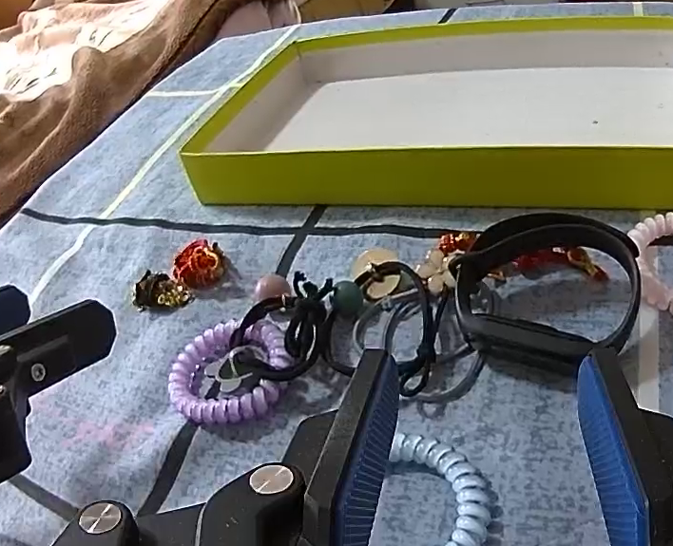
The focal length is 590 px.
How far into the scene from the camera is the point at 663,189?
20.9 cm

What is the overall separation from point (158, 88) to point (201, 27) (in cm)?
38.7

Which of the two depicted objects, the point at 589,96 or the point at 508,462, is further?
the point at 589,96

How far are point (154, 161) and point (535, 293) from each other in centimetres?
28.4

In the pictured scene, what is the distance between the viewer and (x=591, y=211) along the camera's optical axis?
0.231 metres

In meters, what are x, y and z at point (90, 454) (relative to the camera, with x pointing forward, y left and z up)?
(0.213, 0.101, -0.072)

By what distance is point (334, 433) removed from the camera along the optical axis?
0.310ft

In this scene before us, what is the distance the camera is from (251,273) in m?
0.271

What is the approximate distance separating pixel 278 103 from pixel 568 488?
1.026ft

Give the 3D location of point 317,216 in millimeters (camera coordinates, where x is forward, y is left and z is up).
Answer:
(288, 9, 28)

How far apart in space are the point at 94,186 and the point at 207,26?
542 mm

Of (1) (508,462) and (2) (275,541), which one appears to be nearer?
(2) (275,541)

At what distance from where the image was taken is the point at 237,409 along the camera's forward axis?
0.663 ft

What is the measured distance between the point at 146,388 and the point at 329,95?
238 mm

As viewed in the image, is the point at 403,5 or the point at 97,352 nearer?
the point at 97,352

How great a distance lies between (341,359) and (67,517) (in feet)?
0.412

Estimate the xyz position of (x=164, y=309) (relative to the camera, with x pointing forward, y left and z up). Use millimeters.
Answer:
(272, 83, -18)

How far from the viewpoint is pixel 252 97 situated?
1.196ft

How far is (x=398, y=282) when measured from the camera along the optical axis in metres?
0.230

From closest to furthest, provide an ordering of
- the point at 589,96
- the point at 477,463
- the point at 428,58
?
the point at 477,463
the point at 589,96
the point at 428,58

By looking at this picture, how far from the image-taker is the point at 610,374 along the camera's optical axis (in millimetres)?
100

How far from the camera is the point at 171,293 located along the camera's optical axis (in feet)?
0.889

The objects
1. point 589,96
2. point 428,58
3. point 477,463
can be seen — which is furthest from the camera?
point 428,58
